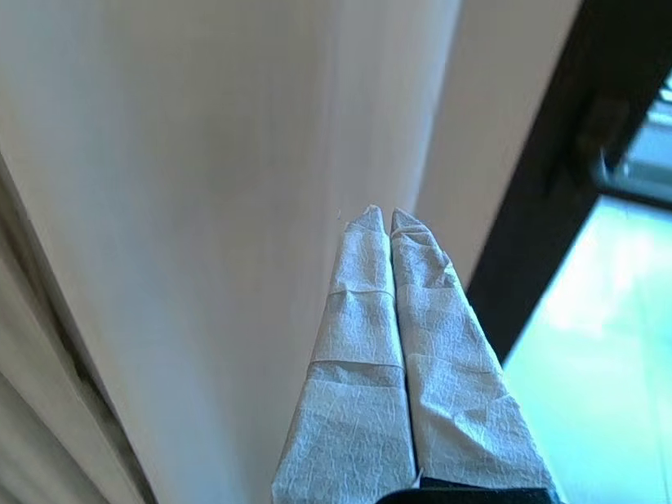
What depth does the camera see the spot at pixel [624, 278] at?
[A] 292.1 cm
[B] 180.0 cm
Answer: B
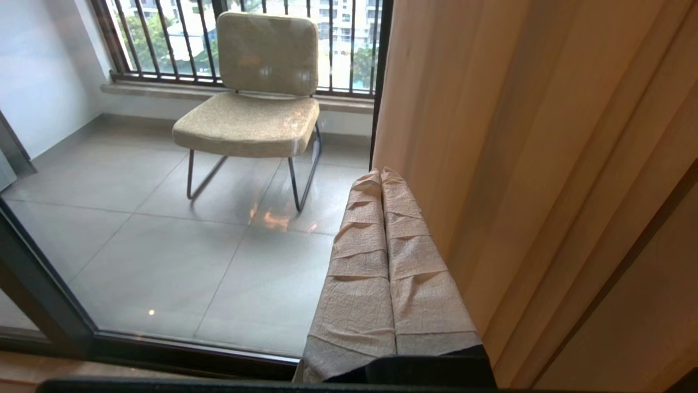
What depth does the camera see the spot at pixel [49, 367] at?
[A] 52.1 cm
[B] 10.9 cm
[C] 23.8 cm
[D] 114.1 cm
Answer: D
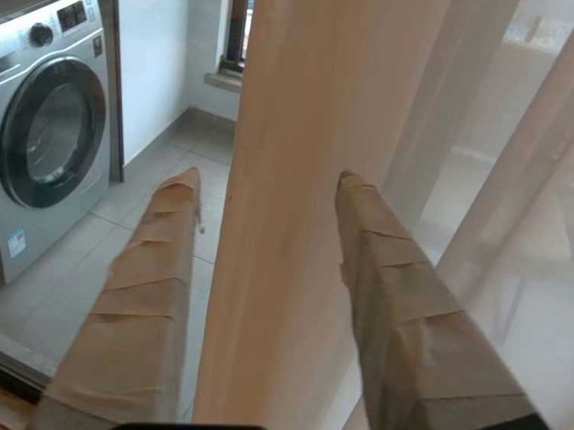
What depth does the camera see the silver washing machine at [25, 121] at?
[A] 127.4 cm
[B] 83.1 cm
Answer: A
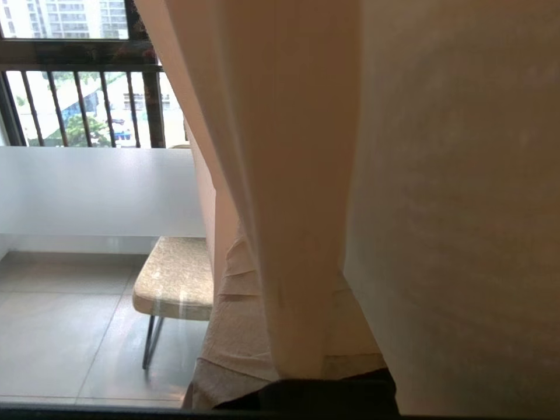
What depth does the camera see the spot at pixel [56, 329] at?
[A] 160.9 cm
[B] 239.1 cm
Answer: A
